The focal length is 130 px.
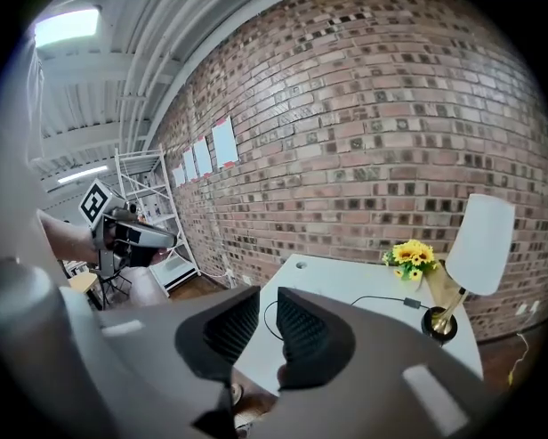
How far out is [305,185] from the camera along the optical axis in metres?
0.61

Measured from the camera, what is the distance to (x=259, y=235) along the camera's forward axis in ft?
2.89

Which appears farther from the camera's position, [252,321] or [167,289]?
[167,289]

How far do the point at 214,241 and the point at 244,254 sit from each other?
0.41m

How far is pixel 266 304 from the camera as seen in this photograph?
1.484 ft

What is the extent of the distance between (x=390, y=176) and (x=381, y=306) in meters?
0.47

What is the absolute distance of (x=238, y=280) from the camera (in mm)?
1252

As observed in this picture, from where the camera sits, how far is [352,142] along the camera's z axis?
0.44 metres

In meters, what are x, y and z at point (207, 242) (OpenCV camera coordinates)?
(-0.715, 0.251, 1.343)

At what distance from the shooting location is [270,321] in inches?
14.78

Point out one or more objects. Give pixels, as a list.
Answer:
- lamp (478, 232)

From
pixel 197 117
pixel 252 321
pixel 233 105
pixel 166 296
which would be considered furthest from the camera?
pixel 166 296

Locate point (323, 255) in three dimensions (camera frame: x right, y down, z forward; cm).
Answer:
(26.2, 18.9, 67.5)

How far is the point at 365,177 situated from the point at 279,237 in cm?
53.9

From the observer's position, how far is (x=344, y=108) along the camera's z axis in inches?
15.94

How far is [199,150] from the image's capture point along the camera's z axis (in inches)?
36.67

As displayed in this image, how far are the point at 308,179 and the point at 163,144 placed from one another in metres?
1.97

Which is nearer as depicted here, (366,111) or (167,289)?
(366,111)
